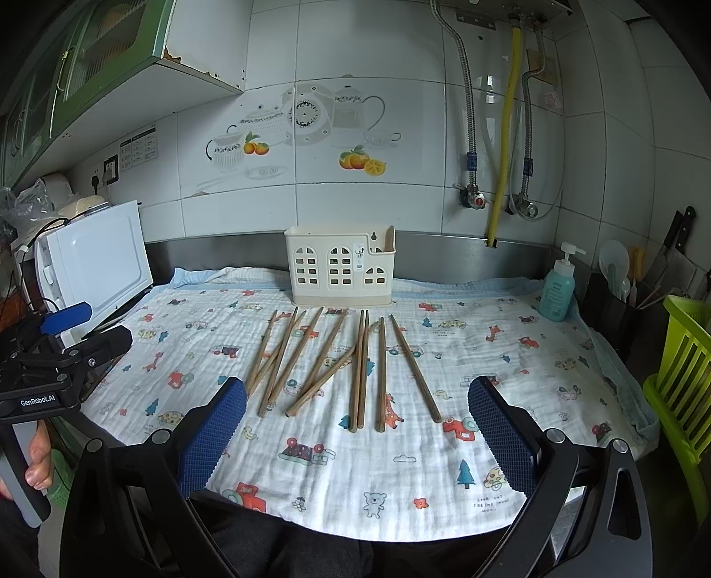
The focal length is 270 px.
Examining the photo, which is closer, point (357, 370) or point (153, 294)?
point (357, 370)

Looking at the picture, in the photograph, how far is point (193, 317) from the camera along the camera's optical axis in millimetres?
476

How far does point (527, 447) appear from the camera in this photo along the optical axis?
0.198 feet

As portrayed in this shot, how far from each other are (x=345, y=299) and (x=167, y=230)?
0.56m

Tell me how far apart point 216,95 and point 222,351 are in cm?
56.1

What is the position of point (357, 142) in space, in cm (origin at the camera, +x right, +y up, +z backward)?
(0.5, 34.2, -51.4)

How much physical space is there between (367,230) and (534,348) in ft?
1.22

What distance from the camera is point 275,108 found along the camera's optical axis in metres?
0.48

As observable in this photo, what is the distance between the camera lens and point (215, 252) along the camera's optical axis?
624 mm

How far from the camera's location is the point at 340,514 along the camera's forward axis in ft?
0.60

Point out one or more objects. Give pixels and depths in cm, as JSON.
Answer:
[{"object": "cream slotted utensil holder", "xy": [340, 267], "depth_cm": 47.7}, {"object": "patterned cloth", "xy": [400, 467], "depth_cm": 22.8}]

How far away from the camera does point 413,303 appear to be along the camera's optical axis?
1.723ft

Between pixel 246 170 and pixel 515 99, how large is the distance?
0.66m

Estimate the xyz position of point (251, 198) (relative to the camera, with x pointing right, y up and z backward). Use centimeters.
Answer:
(-24.3, 24.5, -58.1)

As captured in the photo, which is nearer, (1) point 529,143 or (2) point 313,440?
(2) point 313,440

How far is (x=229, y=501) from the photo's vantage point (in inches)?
7.16

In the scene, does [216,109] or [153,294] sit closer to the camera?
[216,109]

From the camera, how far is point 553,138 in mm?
444
